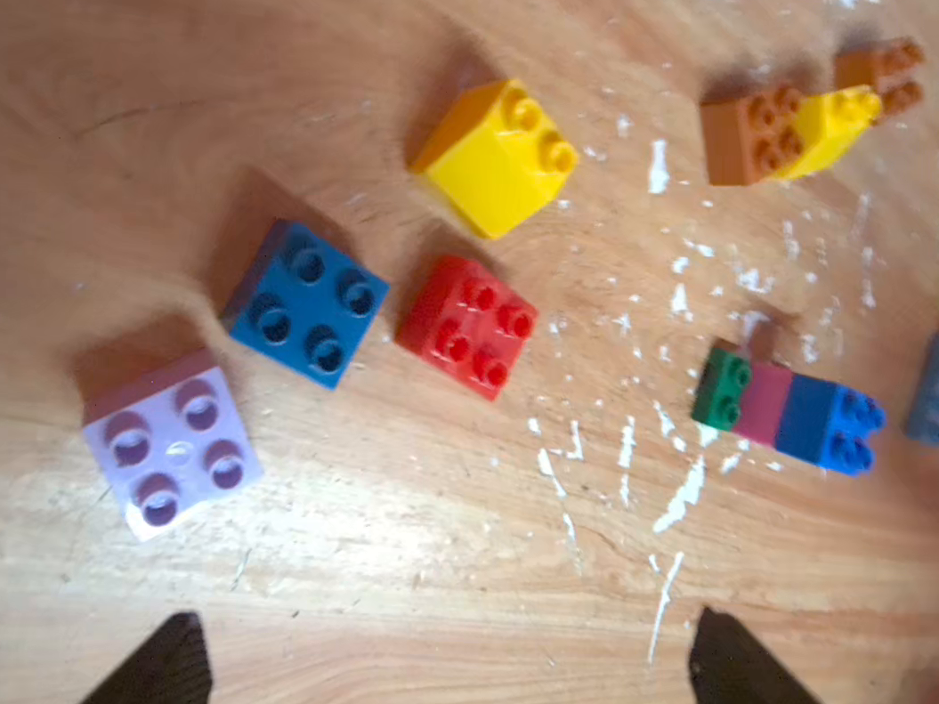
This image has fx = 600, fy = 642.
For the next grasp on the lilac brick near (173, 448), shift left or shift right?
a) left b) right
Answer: a)
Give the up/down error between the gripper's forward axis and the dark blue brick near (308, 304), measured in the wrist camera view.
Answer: Up: 18 mm
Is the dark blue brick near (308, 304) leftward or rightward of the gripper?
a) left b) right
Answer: a)
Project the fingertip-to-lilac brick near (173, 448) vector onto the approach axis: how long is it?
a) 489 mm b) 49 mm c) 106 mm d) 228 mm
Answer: b)
